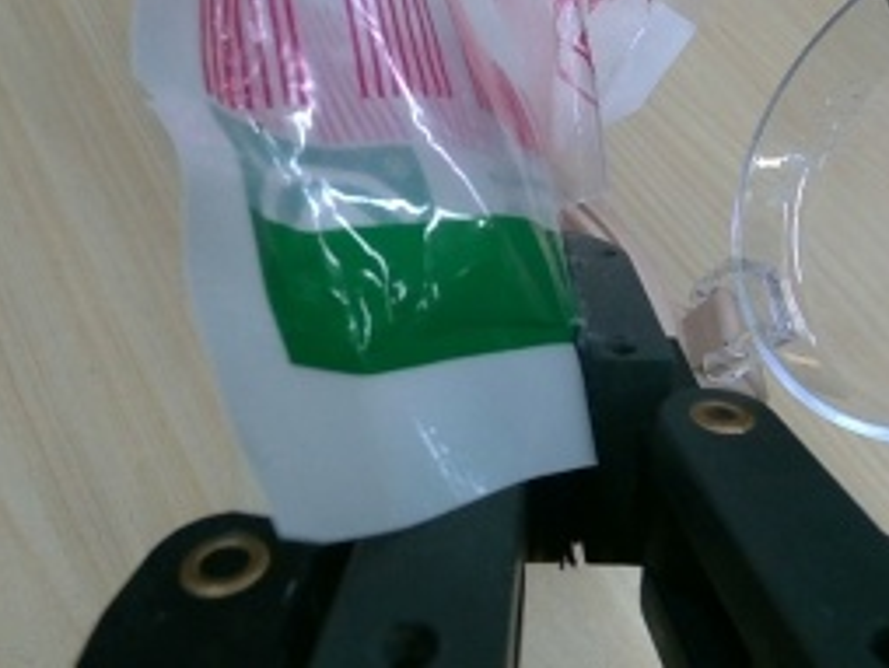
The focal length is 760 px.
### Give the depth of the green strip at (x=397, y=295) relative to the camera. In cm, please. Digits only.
7.2

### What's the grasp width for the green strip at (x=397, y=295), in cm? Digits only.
1.3

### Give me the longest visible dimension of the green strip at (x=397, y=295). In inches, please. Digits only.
1.2

